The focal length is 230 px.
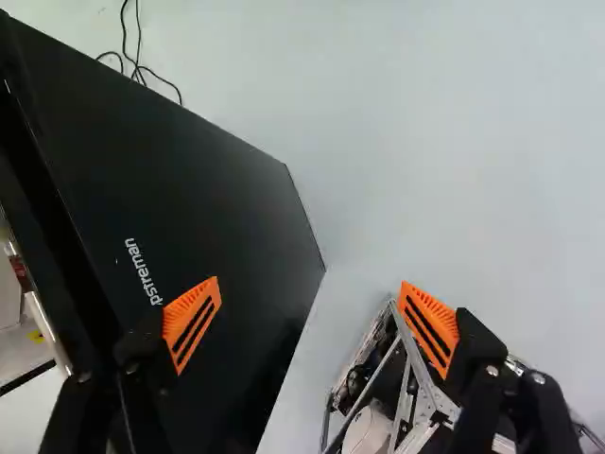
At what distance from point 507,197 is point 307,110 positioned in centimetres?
79.5

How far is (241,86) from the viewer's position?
0.907 m

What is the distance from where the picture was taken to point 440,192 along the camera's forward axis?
83.1 cm

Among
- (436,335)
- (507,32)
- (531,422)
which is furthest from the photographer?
(507,32)

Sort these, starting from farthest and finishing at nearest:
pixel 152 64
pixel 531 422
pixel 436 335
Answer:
1. pixel 152 64
2. pixel 436 335
3. pixel 531 422

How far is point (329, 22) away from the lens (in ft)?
2.662

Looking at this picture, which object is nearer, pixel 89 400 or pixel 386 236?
pixel 89 400

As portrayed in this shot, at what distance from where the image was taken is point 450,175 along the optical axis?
0.818 m

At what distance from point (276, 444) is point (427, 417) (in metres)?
1.045

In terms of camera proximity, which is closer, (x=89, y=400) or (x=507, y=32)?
(x=89, y=400)

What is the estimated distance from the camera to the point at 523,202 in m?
0.785

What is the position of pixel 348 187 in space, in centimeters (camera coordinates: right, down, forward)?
(14.6, -19.2, 88.7)

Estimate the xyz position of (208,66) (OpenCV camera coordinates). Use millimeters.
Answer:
(-421, -697, 917)

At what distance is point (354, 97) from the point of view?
839mm

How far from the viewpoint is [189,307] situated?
14.0 centimetres

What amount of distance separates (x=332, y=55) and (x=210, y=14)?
0.531m

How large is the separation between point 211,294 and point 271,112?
91.6 cm

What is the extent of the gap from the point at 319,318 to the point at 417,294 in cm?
86.0

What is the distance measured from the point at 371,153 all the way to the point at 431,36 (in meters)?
0.430

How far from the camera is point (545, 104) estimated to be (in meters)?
0.731

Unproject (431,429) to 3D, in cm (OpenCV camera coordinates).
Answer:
(19.8, 31.8, 36.5)

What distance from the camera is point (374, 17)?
2.571ft

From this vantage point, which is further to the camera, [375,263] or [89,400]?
[375,263]
